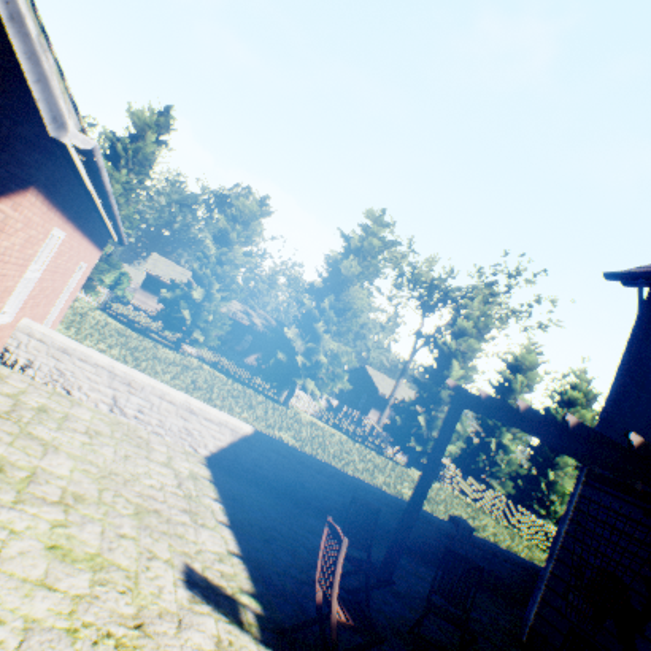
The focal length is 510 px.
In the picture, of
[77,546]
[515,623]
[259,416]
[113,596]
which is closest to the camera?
[113,596]

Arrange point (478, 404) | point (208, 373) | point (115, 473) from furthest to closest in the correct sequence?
1. point (208, 373)
2. point (478, 404)
3. point (115, 473)

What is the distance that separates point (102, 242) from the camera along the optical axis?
1301cm

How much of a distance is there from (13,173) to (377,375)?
59242 millimetres

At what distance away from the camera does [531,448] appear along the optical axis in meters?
40.5

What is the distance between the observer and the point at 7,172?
16.0 feet

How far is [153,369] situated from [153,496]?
11118mm

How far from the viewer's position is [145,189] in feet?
91.9

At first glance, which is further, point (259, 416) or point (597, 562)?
point (259, 416)

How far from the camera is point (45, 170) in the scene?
16.5 ft

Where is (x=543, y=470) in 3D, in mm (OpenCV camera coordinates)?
(15855, 10299, 40073)

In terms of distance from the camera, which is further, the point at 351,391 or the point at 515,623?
the point at 351,391

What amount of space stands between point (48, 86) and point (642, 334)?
10499 mm

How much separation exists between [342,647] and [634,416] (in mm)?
6729

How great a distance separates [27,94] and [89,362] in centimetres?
519

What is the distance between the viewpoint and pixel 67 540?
15.1 ft

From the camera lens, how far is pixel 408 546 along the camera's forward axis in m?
11.5

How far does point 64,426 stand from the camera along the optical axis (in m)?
7.27

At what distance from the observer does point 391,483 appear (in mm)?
21395

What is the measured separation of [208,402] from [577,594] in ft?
34.7

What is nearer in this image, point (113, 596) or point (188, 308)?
point (113, 596)

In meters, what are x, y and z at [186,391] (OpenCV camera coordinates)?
(-4.34, 1.95, 15.89)

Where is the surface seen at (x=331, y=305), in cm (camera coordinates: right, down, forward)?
(25, -137, 3119)
